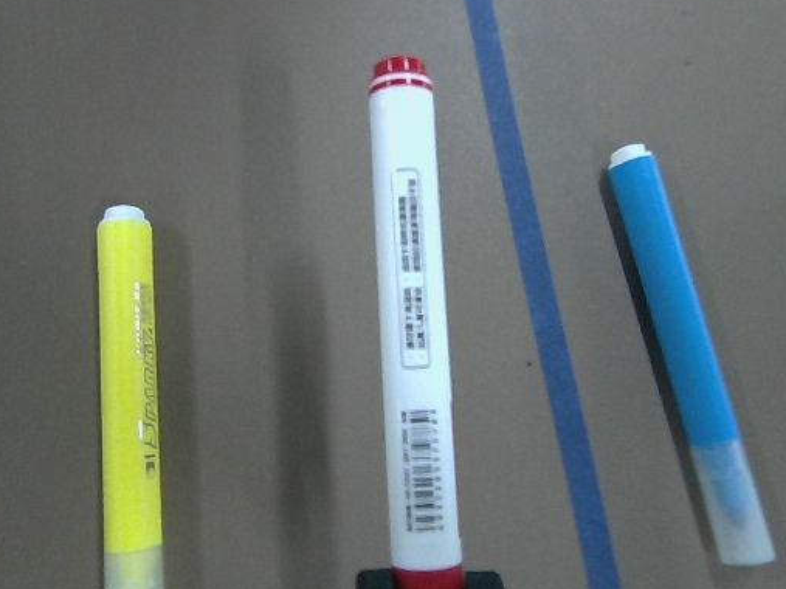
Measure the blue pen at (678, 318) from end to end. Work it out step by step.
Real span ≈ 13.3 cm
Opposite edges: (629, 146), (750, 565)
Span in the image = sqrt((750 - 629)^2 + (565 - 146)^2) = 436 px
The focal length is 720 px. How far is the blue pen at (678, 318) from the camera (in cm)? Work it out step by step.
Distance from the camera = focal length * real span / span in the image = 720 * 13.3 / 436 = 22.0 cm
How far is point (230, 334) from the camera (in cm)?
22.3
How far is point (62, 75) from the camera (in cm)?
23.8
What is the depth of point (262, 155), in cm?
23.8
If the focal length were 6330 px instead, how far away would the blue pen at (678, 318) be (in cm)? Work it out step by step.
Distance from the camera = focal length * real span / span in the image = 6330 * 13.3 / 436 = 193.1 cm
